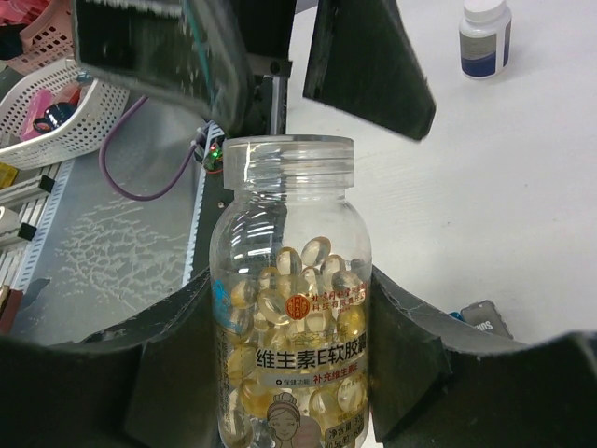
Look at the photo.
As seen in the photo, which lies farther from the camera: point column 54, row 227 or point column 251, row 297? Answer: point column 54, row 227
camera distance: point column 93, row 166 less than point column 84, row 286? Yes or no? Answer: no
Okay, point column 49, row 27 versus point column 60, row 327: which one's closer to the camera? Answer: point column 60, row 327
